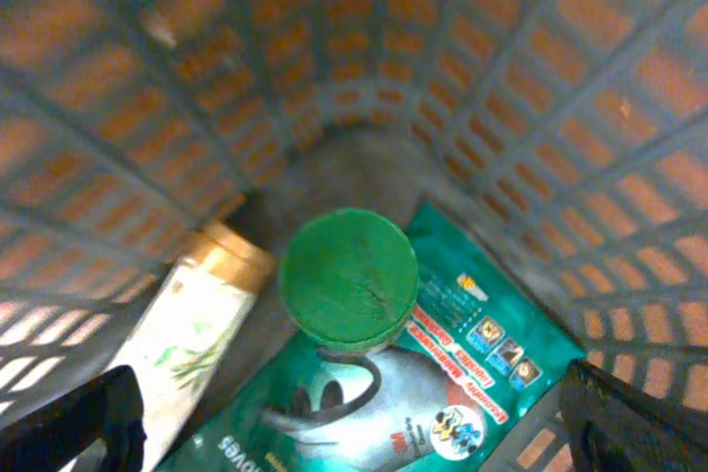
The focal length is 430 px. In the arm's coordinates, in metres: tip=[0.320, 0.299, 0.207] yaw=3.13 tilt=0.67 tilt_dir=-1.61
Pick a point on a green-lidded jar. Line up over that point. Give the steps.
Green-lidded jar: pixel (349, 278)
Where the gripper would land: (344, 358)
Error right in the image ≈ 0.002 m
Error up in the image ≈ 0.037 m
Image right, in the arm's axes = (cos(yaw), sin(yaw)) = (cos(3.13), sin(3.13)) = (-1.000, 0.012)
Image up, in the arm's axes = (-sin(yaw), cos(yaw)) = (-0.012, -1.000)
Move = error right × image right + error up × image up = 0.002 × (-1.000, 0.012) + 0.037 × (-0.012, -1.000) = (-0.002, -0.037) m
Target = tip + move = (0.320, 0.299) + (-0.002, -0.037) = (0.318, 0.262) m
Length of the move = √((-0.002)² + (-0.037)²) = 0.037 m
Lined up to begin with (within 0.02 m)? 0.037 ≥ 0.02, so no
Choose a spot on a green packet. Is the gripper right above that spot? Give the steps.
Green packet: pixel (471, 349)
Where the gripper would land: (344, 358)
Error right in the image ≈ 0.079 m
Error up in the image ≈ 0.002 m
Image right, in the arm's axes = (cos(yaw), sin(yaw)) = (cos(3.13), sin(3.13)) = (-1.000, 0.012)
Image up, in the arm's axes = (-sin(yaw), cos(yaw)) = (-0.012, -1.000)
Move = error right × image right + error up × image up = 0.079 × (-1.000, 0.012) + 0.002 × (-0.012, -1.000) = (-0.079, -0.001) m
Target = tip + move = (0.320, 0.299) + (-0.079, -0.001) = (0.241, 0.298) m
Length of the move = √((-0.079)² + (-0.001)²) = 0.079 m
Lined up (within 0.02 m)? 0.079 ≥ 0.02, so no
